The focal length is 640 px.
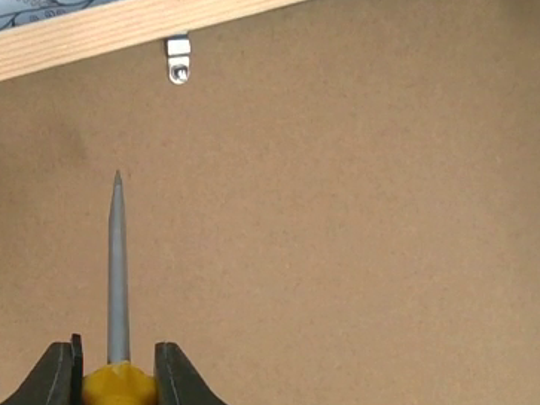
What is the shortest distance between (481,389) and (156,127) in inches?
7.81

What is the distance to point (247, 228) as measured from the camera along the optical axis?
259 mm

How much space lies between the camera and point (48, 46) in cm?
21.3

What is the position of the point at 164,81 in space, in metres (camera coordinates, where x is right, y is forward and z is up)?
(-0.039, 0.236, 0.044)

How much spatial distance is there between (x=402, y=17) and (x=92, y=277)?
153mm

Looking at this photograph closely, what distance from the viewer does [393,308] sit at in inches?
11.46

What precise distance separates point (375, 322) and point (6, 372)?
0.159 meters

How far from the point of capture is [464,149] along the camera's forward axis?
285 millimetres

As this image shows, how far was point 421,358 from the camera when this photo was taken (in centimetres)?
30.3

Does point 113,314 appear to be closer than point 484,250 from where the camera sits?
Yes

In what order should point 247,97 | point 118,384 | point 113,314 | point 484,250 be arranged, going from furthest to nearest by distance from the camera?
point 484,250
point 247,97
point 113,314
point 118,384

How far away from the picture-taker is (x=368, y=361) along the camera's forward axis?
0.963 ft

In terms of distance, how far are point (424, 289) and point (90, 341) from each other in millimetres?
146

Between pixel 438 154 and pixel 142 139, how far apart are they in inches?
4.77

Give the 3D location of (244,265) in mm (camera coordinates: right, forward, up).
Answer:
(-11, 262, -26)

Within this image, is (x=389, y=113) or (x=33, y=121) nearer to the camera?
(x=33, y=121)

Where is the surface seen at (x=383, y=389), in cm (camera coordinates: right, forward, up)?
(5.0, 30.0, -8.5)

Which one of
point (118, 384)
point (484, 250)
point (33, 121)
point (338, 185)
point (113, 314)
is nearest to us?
point (118, 384)

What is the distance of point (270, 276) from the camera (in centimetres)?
26.7

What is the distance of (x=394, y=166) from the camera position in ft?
0.903

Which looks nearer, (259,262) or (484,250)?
(259,262)

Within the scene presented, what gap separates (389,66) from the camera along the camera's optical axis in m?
0.264
